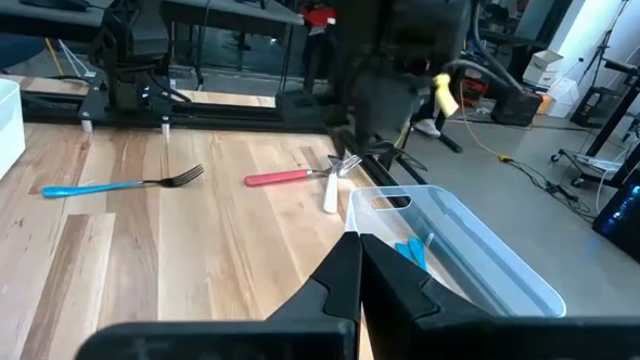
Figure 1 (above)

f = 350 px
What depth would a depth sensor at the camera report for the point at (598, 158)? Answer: 3.3 m.
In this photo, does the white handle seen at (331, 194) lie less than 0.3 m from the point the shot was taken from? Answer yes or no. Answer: No.
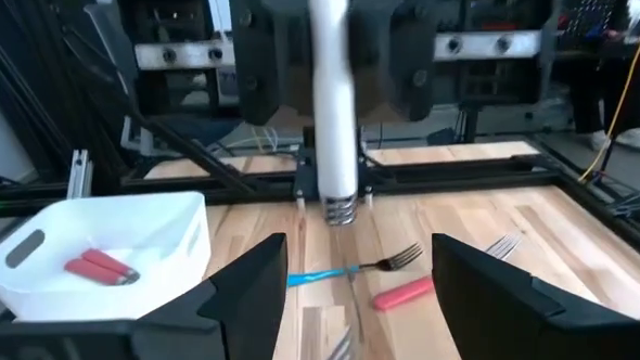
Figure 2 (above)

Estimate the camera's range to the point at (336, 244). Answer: 0.5 m.
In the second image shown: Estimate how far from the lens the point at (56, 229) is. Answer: 0.4 m.
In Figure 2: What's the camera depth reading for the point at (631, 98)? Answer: 2.5 m.
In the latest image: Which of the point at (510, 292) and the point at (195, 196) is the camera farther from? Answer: The point at (195, 196).
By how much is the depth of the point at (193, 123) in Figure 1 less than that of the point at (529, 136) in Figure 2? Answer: 2.3 m.
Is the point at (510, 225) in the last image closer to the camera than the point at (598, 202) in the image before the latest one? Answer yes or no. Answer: Yes.
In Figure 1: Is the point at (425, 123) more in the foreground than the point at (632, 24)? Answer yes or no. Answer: Yes.
